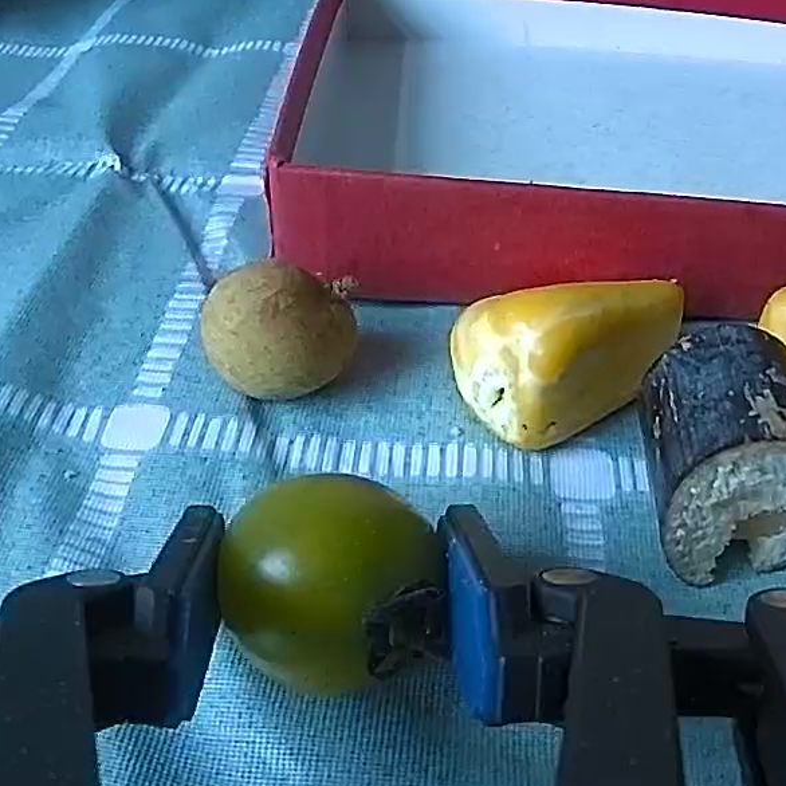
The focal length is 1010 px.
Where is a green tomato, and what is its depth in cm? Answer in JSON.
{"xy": [329, 580], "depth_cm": 12.9}
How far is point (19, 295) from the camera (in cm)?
23.7
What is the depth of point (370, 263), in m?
0.228
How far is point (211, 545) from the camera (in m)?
0.135
